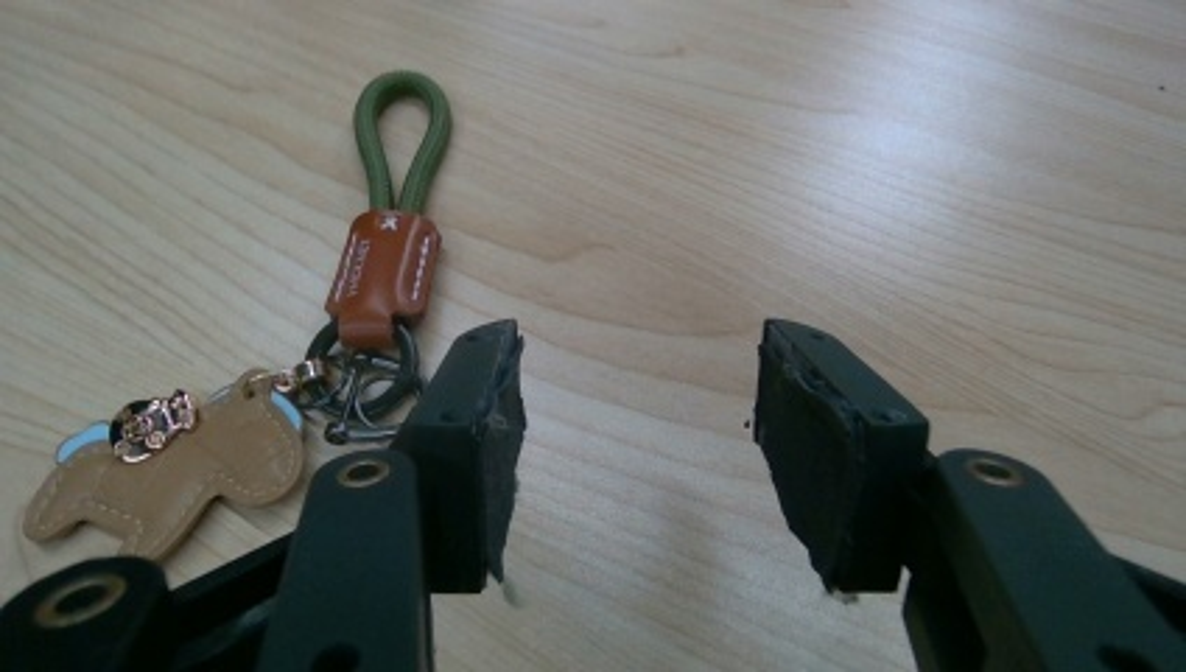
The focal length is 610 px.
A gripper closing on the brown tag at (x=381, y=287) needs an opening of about 24 mm.
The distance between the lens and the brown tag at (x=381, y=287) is 152 mm.
